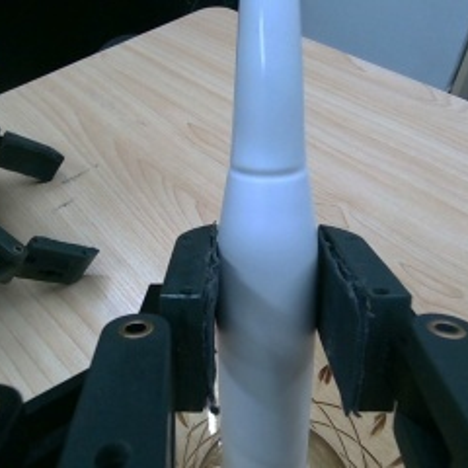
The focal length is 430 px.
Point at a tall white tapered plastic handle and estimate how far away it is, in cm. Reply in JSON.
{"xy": [268, 219], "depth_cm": 8.5}
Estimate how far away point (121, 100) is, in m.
0.364
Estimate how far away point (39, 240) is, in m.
0.212
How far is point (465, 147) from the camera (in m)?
0.314
